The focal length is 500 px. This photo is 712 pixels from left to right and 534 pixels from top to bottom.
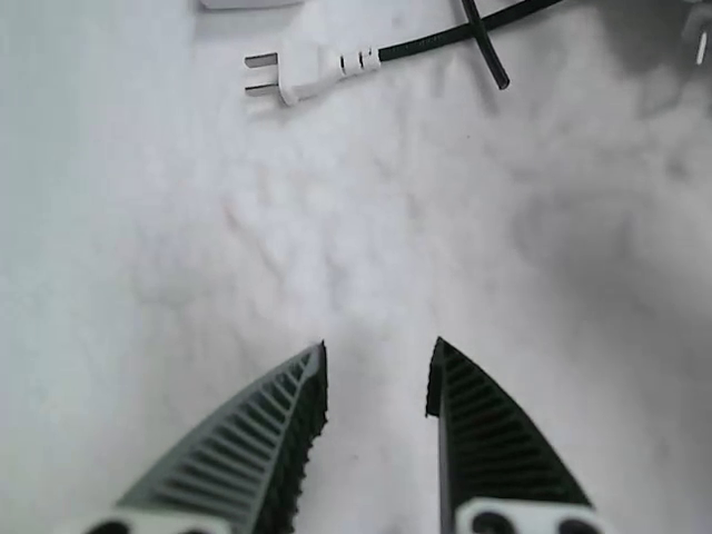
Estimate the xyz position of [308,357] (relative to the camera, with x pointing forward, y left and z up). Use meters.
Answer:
(0.120, 0.012, -0.022)

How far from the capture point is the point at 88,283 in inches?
8.49

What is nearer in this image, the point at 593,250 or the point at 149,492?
the point at 149,492

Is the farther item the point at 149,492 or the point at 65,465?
the point at 65,465

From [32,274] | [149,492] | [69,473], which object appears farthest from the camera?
[32,274]

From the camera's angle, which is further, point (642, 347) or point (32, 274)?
point (32, 274)

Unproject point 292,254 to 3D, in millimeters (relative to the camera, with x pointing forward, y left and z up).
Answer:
(187, 24, 5)

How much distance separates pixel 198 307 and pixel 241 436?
112 mm

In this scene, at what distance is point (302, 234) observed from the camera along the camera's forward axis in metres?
0.187

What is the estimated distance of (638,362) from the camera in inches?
5.72

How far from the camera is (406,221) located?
0.575ft

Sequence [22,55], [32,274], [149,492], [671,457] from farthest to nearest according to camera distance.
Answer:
[22,55], [32,274], [671,457], [149,492]

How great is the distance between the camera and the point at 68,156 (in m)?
0.233

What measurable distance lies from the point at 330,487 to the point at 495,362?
68 mm

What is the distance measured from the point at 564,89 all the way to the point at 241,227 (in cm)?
12.5

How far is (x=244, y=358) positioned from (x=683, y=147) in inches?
6.30

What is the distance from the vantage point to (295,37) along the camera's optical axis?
8.07 inches

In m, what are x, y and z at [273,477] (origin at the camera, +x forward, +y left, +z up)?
(0.086, 0.014, -0.036)

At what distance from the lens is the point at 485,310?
0.161 meters

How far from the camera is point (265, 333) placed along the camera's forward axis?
0.185 meters

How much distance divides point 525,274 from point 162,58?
0.182 metres

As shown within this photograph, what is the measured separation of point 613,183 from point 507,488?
0.111m

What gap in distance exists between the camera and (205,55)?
0.218 m
